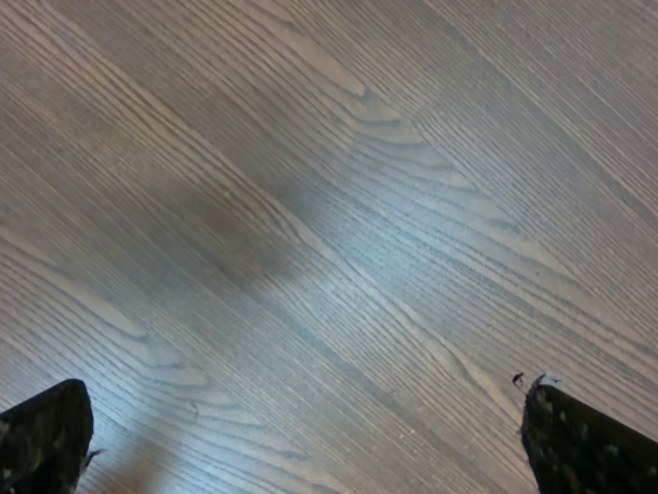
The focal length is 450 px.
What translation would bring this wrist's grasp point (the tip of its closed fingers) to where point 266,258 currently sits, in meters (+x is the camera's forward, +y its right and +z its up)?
(0.289, -0.049, 0.024)

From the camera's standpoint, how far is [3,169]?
35.3 centimetres

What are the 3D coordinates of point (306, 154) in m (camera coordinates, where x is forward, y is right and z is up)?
(0.380, -0.020, 0.079)

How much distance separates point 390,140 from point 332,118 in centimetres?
5.3

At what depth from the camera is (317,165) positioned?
382 millimetres

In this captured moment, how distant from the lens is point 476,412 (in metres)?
0.419

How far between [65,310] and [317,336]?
0.217 m

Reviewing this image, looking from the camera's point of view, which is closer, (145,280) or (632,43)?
(145,280)

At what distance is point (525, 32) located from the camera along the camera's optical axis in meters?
0.393

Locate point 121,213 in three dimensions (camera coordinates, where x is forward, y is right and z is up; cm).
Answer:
(36.7, -17.5, 2.8)

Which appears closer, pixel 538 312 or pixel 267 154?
pixel 267 154

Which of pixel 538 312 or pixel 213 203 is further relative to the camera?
pixel 538 312

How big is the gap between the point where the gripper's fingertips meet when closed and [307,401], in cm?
32.3

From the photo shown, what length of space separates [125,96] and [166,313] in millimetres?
184

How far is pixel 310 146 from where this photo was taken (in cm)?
38.0

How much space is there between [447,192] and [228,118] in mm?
200

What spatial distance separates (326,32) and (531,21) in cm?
18.0

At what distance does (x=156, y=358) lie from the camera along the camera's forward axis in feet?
1.250

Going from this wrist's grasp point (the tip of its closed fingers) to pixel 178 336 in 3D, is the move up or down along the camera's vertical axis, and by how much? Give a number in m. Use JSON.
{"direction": "down", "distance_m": 0.044}

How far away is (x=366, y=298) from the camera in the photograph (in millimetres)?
397

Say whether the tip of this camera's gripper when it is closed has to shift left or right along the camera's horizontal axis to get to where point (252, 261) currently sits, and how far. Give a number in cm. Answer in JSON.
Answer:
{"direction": "left", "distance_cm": 6.1}

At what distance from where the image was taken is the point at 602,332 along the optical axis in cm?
42.6

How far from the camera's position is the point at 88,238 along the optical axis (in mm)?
365

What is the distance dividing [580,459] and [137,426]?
15.46 inches

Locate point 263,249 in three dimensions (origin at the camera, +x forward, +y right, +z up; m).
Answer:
(0.383, -0.056, -0.002)
